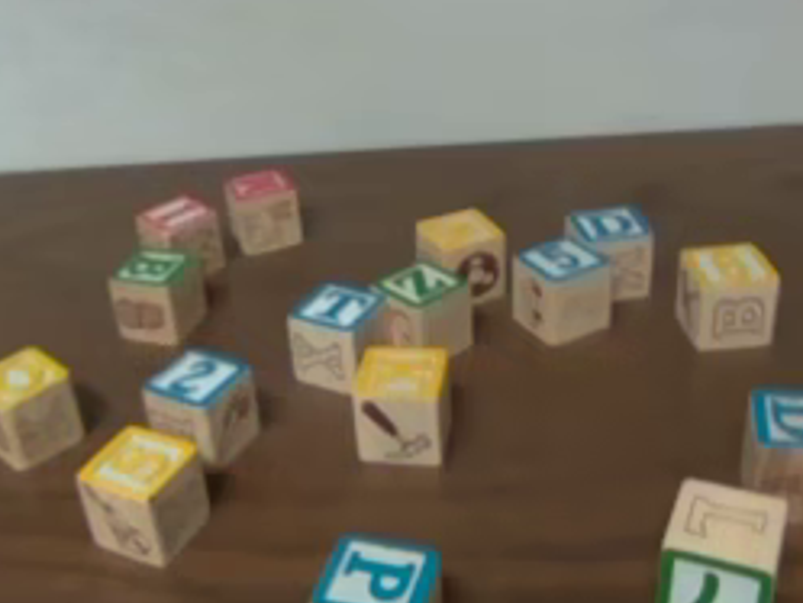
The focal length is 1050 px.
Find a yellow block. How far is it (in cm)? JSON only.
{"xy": [398, 369], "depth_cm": 37.1}
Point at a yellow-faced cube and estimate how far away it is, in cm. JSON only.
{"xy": [140, 478], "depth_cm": 33.5}
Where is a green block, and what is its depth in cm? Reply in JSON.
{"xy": [714, 601], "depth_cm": 29.3}
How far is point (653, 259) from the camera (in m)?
0.48
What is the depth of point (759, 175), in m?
0.55
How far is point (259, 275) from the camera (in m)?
0.50
